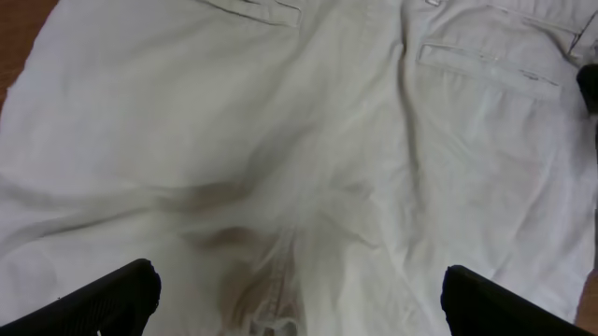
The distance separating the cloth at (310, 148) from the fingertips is 19.8 centimeters.
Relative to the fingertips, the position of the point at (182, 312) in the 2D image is lower.
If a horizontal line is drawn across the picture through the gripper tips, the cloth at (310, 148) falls above it.
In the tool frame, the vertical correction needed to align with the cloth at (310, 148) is 3.7 centimeters down.
